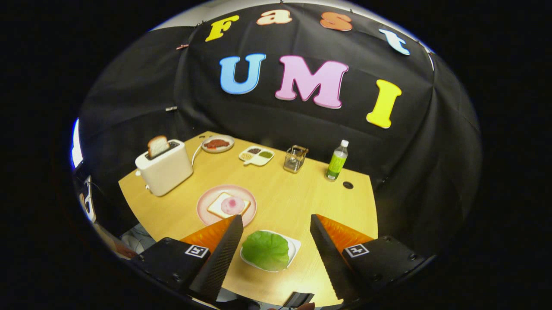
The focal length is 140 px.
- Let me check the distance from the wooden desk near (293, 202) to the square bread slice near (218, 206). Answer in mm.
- 255 mm
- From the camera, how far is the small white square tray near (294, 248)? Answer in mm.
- 304 mm
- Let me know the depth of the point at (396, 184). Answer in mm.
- 616 mm
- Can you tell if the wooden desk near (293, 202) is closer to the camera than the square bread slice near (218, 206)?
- no
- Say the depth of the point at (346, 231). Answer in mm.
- 100 mm
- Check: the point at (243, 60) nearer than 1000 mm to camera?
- yes
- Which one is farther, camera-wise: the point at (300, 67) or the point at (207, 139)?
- the point at (207, 139)
